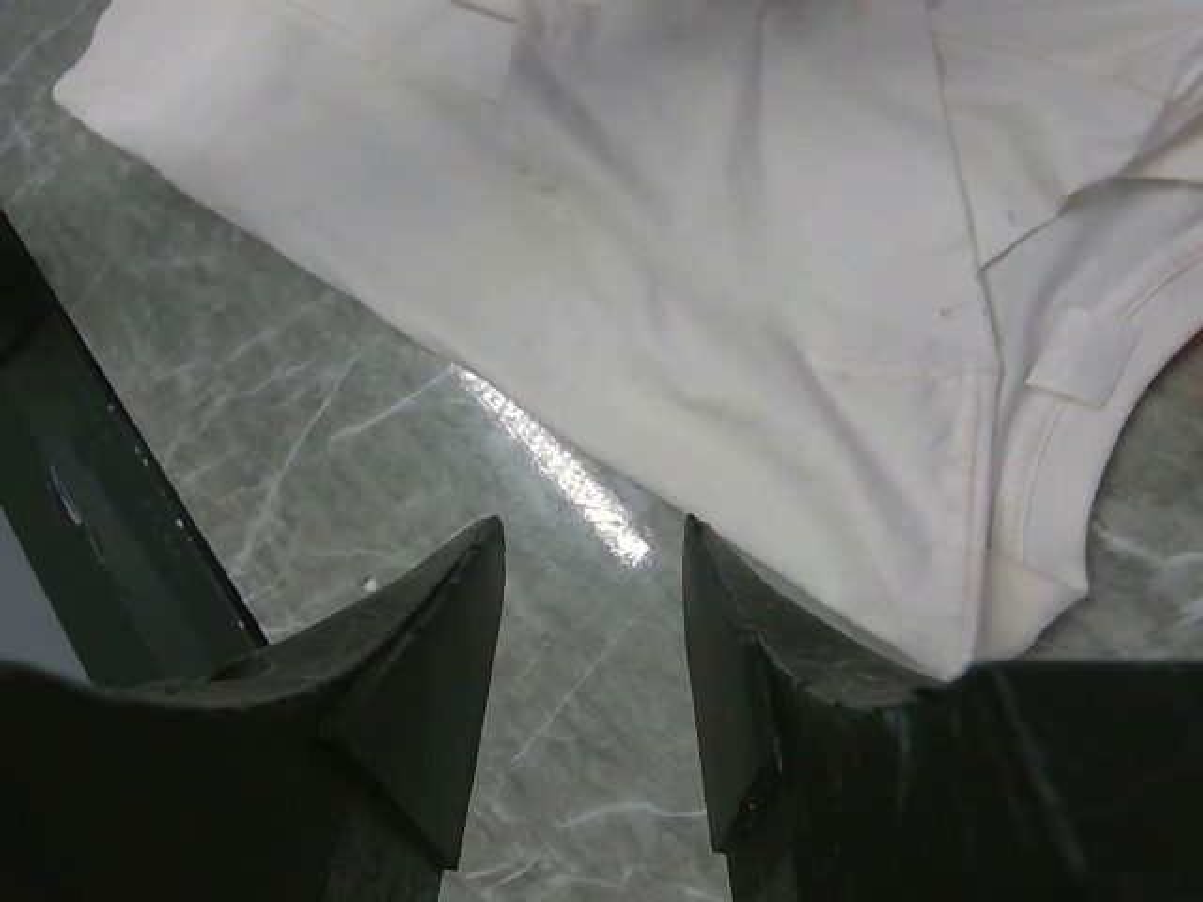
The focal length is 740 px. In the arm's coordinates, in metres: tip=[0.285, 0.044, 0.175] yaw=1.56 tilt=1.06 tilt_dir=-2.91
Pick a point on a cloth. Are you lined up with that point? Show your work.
Cloth: at (762, 245)
Going straight down, the gripper lands at: (764, 542)
Offset right in the image ≈ 0.006 m
Offset up in the image ≈ 0.120 m
Image right, in the arm's axes = (cos(yaw), sin(yaw)) = (cos(1.56), sin(1.56)) = (0.011, 1.000)
Image up, in the arm's axes = (-sin(yaw), cos(yaw)) = (-1.000, 0.011)
Move = offset right × image right + offset up × image up = 0.006 × (0.011, 1.000) + 0.120 × (-1.000, 0.011) = (-0.120, 0.007) m
Target = tip + move = (0.285, 0.044) + (-0.120, 0.007) = (0.165, 0.051) m
Distance to move = √((-0.120)² + 0.007²) = 0.120 m
Lined up (within 0.02 m)? 0.120 ≥ 0.02, so no
